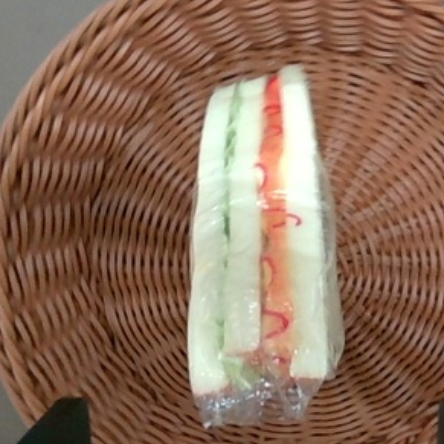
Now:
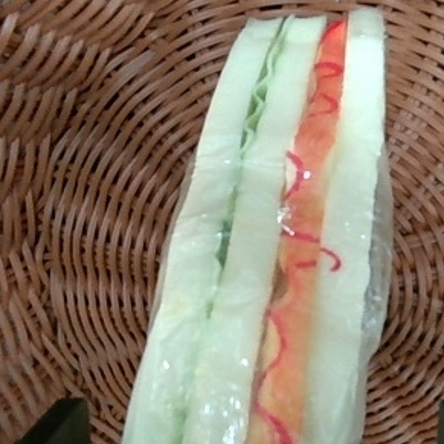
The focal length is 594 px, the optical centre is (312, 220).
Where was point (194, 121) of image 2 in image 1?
[190, 164]
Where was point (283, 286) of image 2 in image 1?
[267, 242]
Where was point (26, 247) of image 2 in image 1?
[83, 282]
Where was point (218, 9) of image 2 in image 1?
[193, 86]
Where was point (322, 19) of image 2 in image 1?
[263, 78]
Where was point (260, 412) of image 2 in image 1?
[267, 312]
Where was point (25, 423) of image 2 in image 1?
[104, 412]
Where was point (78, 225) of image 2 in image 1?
[119, 257]
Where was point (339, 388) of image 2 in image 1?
[312, 288]
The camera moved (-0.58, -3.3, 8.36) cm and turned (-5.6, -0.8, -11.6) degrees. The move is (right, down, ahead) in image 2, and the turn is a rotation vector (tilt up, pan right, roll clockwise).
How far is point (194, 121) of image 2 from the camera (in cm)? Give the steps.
In image 1: (190, 164)
Lens distortion: small
Corrected for the turn = (190, 164) rotated by (5.6, 0.8, 11.6) degrees = (217, 82)
Disparity in y = 82 − 121 = -39 px
Pixels from centre = 82 − 220 = -138 px
Depth = (focal length × move down − pixels from centre × move ahead) / disparity = (594 × (-3.3) − (-138) × 8.36) / (-39) = (-1960.2 − (-1153.68)) / (-39) = -806.52 / (-39) = 20.7 cm
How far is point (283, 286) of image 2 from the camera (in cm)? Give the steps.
In image 1: (267, 242)
Lens distortion: small
Corrected for the turn = (267, 242) rotated by (5.6, 0.8, 11.6) degrees = (278, 176)
Disparity in y = 176 − 286 = -110 px
Pixels from centre = 176 − 220 = -44 px
Depth = (focal length × move down − pixels from centre × move ahead) / disparity = (594 × (-3.3) − (-44) × 8.36) / (-110) = (-1960.2 − (-367.84)) / (-110) = -1592.36 / (-110) = 14.5 cm
